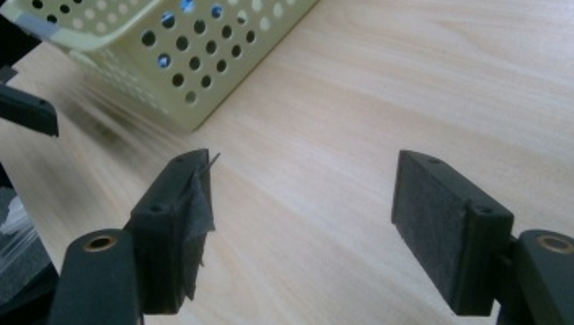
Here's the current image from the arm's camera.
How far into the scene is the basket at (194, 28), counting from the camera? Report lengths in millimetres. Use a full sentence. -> Looking through the camera, the basket at (194, 28) is about 210 mm away.
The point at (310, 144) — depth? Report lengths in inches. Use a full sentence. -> The point at (310, 144) sits 7.8 in from the camera.
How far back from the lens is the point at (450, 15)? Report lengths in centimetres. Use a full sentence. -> The point at (450, 15) sits 22.1 cm from the camera.
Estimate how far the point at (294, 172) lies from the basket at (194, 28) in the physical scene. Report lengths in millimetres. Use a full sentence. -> In the real scene, the basket at (194, 28) and the point at (294, 172) are separated by 107 mm, point to point.
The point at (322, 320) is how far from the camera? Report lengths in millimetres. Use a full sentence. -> The range from the camera to the point at (322, 320) is 146 mm.
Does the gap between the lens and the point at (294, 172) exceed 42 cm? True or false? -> false
